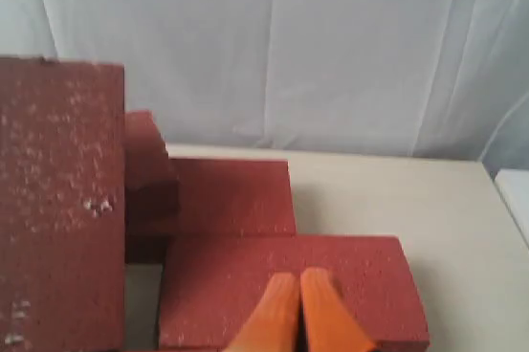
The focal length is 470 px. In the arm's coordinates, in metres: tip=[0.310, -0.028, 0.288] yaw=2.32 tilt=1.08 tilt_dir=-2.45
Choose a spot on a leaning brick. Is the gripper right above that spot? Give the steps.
Leaning brick: pixel (57, 212)
Where the gripper would land: below the image
Offset right in the image ≈ -0.160 m
Offset up in the image ≈ 0.163 m
Image right, in the arm's axes = (cos(yaw), sin(yaw)) = (cos(2.32), sin(2.32)) = (-0.681, 0.732)
Image up, in the arm's axes = (-sin(yaw), cos(yaw)) = (-0.732, -0.681)
Move = offset right * image right + offset up * image up = -0.160 * (-0.681, 0.732) + 0.163 * (-0.732, -0.681) = (-0.010, -0.228) m
Target = tip + move = (0.310, -0.028) + (-0.010, -0.228) = (0.300, -0.256) m
Distance to move = sqrt((-0.010)^2 + (-0.228)^2) = 0.228 m
Lined up (within 0.02 m)? 0.228 >= 0.02, so no
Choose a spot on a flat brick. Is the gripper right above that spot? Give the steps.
Flat brick: pixel (373, 278)
Where the gripper would land: below the image
Offset right in the image ≈ 0.102 m
Offset up in the image ≈ 0.171 m
Image right, in the arm's axes = (cos(yaw), sin(yaw)) = (cos(2.32), sin(2.32)) = (-0.681, 0.732)
Image up, in the arm's axes = (-sin(yaw), cos(yaw)) = (-0.732, -0.681)
Move = offset right * image right + offset up * image up = 0.102 * (-0.681, 0.732) + 0.171 * (-0.732, -0.681) = (-0.195, -0.042) m
Target = tip + move = (0.310, -0.028) + (-0.195, -0.042) = (0.115, -0.070) m
Distance to move = sqrt((-0.195)^2 + (-0.042)^2) = 0.199 m
Lined up (within 0.02 m)? 0.199 >= 0.02, so no
